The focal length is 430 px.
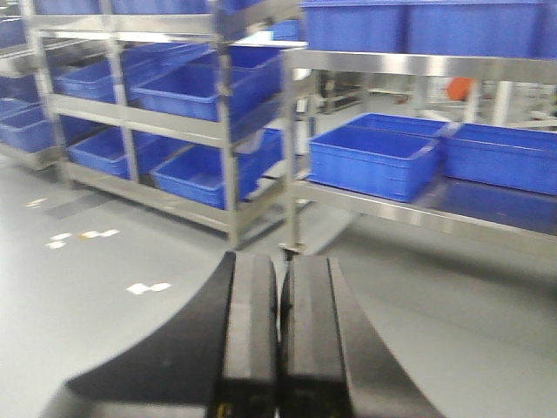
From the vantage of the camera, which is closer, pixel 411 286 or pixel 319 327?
pixel 319 327

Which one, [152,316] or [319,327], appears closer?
[319,327]

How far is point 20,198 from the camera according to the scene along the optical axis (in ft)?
8.039

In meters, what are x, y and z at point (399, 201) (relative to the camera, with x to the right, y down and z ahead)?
(0.452, 0.044, 1.514)

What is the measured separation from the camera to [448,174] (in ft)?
5.552

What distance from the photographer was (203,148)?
2.236m

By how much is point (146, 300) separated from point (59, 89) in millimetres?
1448

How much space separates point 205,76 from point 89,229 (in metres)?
0.948

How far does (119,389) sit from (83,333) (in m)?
1.545

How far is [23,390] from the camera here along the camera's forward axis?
47.43 inches

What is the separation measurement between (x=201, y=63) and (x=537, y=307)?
181.4cm

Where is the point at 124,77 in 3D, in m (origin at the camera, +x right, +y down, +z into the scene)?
(-0.718, -0.549, 2.108)

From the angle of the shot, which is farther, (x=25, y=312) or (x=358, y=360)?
(x=25, y=312)

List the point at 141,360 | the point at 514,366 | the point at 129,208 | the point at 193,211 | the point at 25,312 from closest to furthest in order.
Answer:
1. the point at 141,360
2. the point at 514,366
3. the point at 25,312
4. the point at 193,211
5. the point at 129,208

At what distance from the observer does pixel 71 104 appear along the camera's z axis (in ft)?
7.408

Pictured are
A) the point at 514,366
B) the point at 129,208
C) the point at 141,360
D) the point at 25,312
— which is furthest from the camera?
the point at 129,208

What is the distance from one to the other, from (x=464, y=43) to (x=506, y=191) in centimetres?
60.2

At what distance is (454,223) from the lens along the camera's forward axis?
4.556 ft

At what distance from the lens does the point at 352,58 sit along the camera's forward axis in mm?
1394

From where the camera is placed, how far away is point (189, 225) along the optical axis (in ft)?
6.953

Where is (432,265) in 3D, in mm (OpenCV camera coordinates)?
(664, 312, 1774)

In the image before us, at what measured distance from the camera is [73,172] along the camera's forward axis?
2.477 metres

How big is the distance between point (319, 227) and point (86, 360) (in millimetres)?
1180
